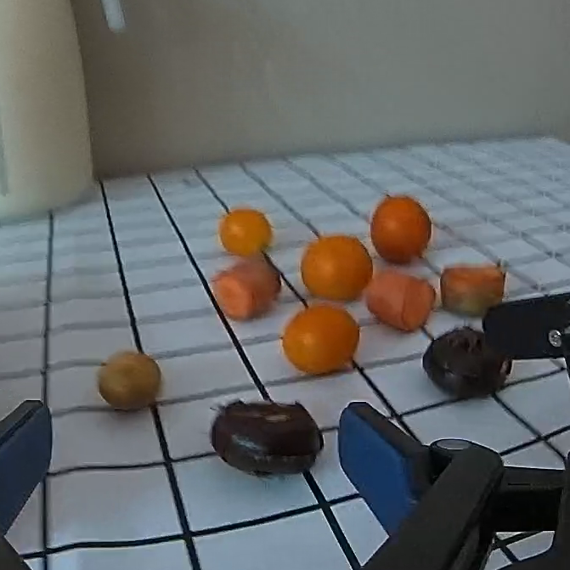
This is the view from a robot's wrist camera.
Does the cream jug lie farther from the camera than the small yellow-green fruit at [129, 380], or closer to it? farther
The direction from the small yellow-green fruit at [129, 380] to the cream jug in the image: down or up? up
The camera is staying still. Which way should the cream jug move so it's centred from side to side in the photo? right
Taking the small yellow-green fruit at [129, 380] as reference, does the cream jug lie to the right or left of it in the picture? left
